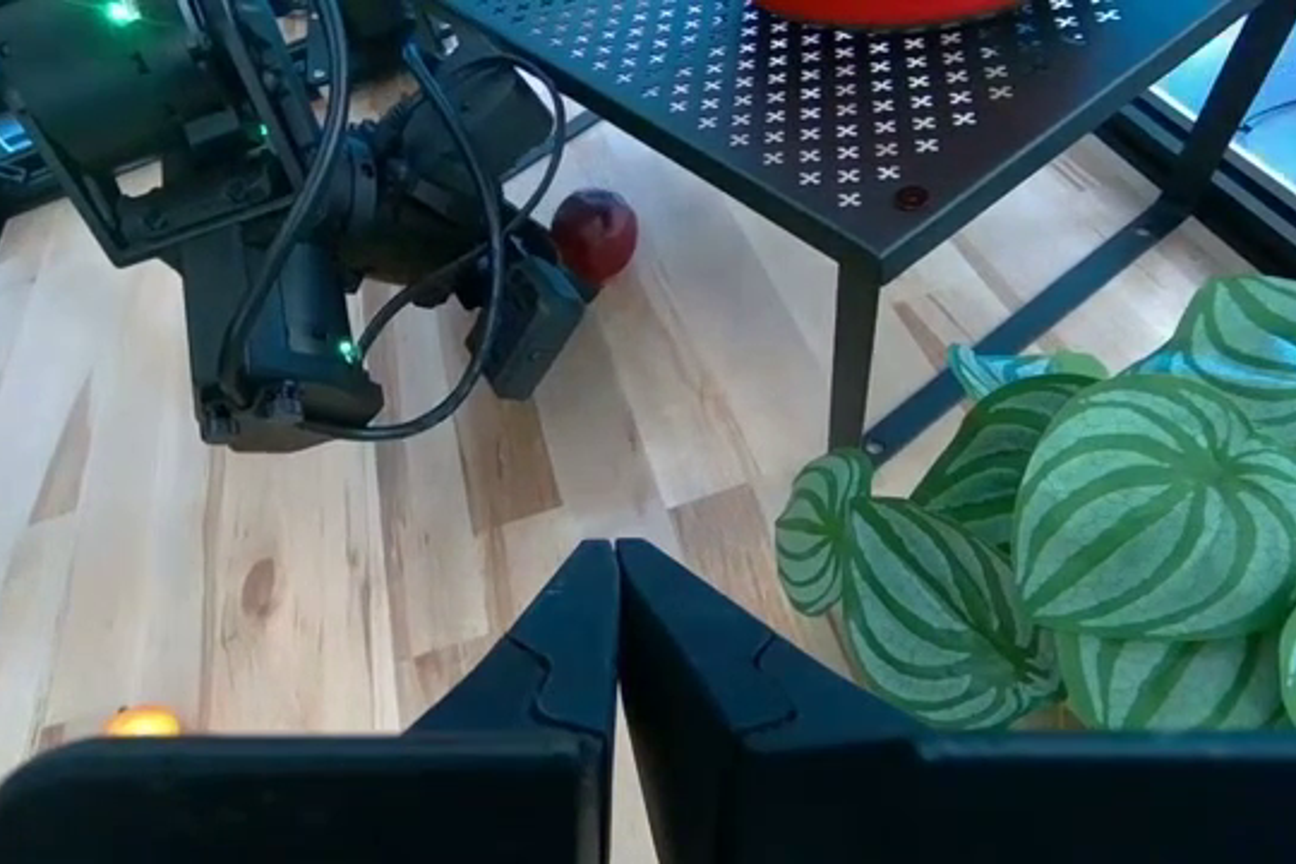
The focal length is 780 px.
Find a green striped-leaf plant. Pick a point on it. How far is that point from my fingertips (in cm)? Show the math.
Where the fingertips would meet: at (627, 565), depth ≈ 10.9 cm
Green striped-leaf plant: at (1162, 490), depth ≈ 16.6 cm
Ahead = object depth - fingertip depth = 16.6 - 10.9 = 5.7 cm
Right of the fingertips ≈ 12.0 cm
Down from the fingertips ≈ -0.6 cm
Distance = √(ahead² + right² + down²) = √(5.7² + 12.0² + (-0.6)²) = 13.3 cm
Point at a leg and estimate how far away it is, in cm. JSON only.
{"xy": [858, 274], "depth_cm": 23.1}
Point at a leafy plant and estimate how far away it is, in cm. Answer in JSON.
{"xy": [1076, 574], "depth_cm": 17.5}
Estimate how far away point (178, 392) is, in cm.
47.7
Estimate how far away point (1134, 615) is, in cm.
16.9
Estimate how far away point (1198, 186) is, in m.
0.351
